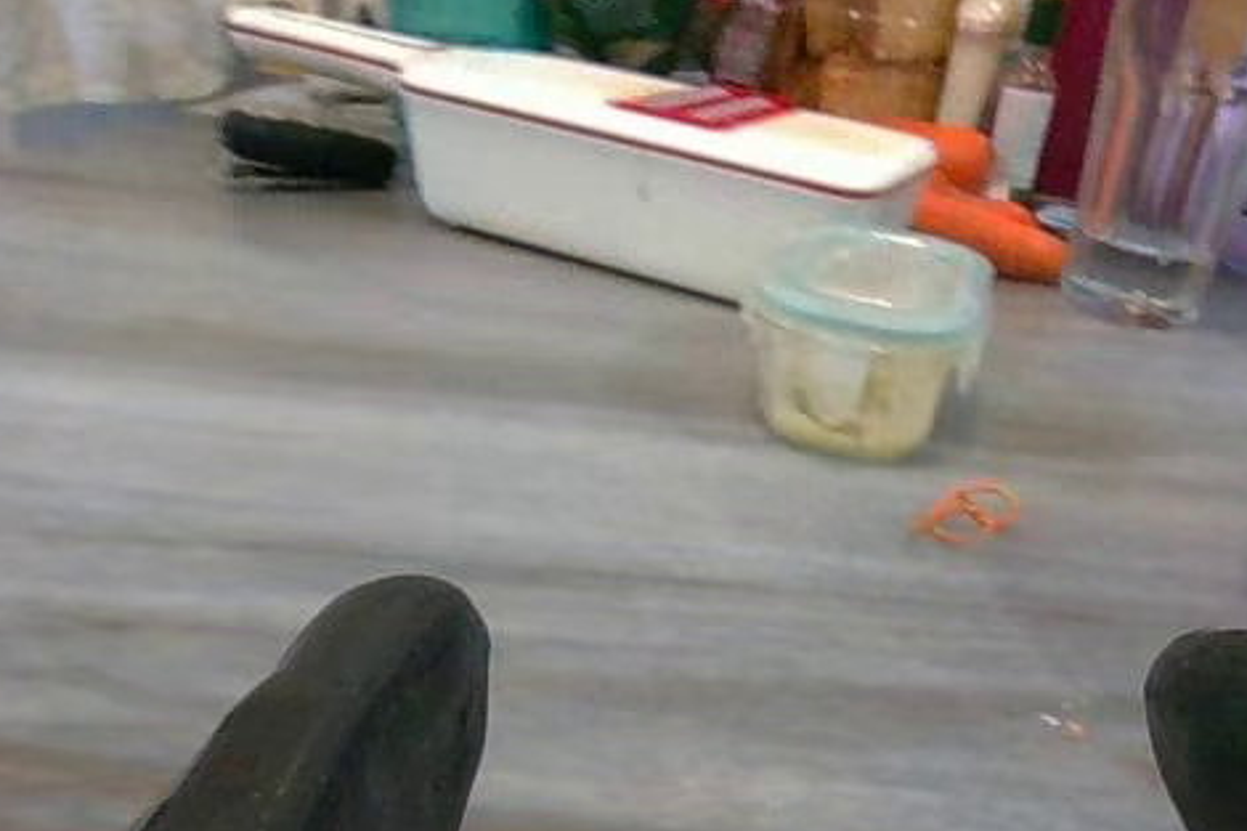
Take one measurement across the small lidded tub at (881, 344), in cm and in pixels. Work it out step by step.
True span ≈ 6.7 cm
Edge pixels: (748, 331), (981, 355)
Apparent span = √((981 - 748)² + (355 - 331)²) = 234 px
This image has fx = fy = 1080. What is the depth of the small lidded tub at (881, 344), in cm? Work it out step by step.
Distance from the camera = focal length · true span / apparent span = 1080 · 6.7 / 234 = 30.9 cm
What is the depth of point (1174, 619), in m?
0.253
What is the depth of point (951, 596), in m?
0.249
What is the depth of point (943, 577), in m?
0.256
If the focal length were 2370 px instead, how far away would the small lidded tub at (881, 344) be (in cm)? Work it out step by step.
Distance from the camera = focal length · true span / apparent span = 2370 · 6.7 / 234 = 67.9 cm
